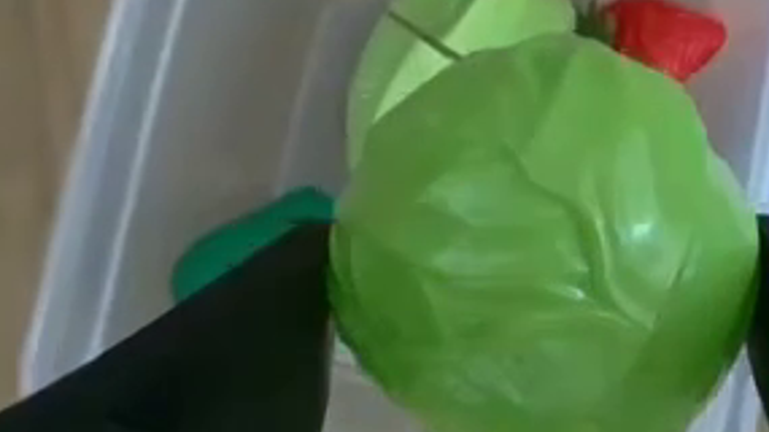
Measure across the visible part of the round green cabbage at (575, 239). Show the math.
Actual size ≈ 4.4 cm
Edges: (389, 393), (703, 134)
Size in the image = √((703 - 389)² + (393 - 134)²) = 407 px
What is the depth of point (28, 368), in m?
0.209
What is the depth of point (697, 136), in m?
0.098
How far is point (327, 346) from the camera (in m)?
0.096
